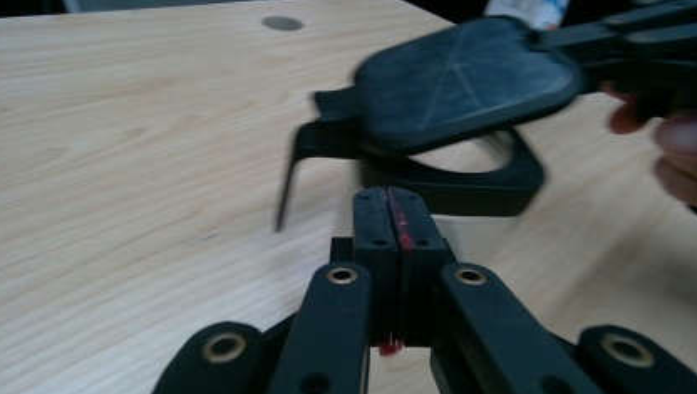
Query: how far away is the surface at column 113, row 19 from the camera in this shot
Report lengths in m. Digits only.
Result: 0.377
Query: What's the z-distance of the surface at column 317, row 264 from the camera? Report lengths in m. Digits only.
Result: 0.192
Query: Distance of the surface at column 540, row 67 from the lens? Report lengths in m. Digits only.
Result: 0.120
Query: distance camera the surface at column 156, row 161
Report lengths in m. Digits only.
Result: 0.231
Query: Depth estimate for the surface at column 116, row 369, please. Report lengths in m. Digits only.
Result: 0.142
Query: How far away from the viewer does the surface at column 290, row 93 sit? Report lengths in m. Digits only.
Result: 0.319
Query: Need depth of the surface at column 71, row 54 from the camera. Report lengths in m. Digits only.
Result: 0.312
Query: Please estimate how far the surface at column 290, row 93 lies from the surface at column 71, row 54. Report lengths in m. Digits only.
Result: 0.193
